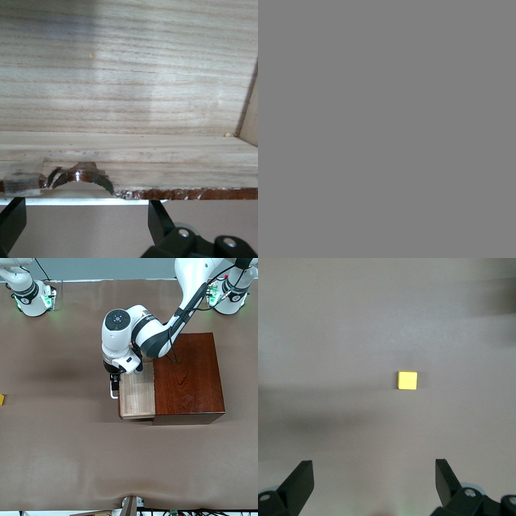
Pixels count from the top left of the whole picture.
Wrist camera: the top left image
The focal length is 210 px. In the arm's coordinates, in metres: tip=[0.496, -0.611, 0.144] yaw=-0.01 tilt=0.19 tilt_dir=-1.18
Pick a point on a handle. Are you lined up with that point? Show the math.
Handle: pixel (61, 199)
Where the gripper would land: (86, 185)
Offset right in the image: about -0.019 m
Offset up in the image: about 0.011 m (measured parallel to the ground, though from here the point appears below the landing spot)
Image right, in the arm's axes = (cos(yaw), sin(yaw)) = (cos(-0.01), sin(-0.01)) = (1.000, -0.010)
Image up, in the arm's axes = (-sin(yaw), cos(yaw)) = (0.010, 1.000)
Move = offset right * image right + offset up * image up = -0.019 * (1.000, -0.010) + 0.011 * (0.010, 1.000) = (-0.019, 0.011) m
Target = tip + move = (0.496, -0.611) + (-0.019, 0.011) = (0.477, -0.600) m
Distance to move = sqrt((-0.019)^2 + 0.011^2) = 0.022 m
Lined up (within 0.02 m)? 0.022 >= 0.02, so no
